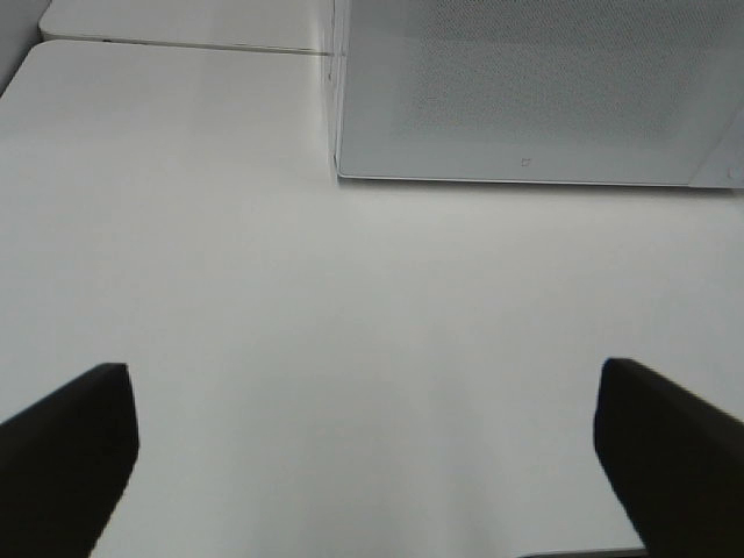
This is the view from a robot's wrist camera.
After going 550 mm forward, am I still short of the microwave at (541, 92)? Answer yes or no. no
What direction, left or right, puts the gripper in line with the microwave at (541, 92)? It's right for the microwave at (541, 92).
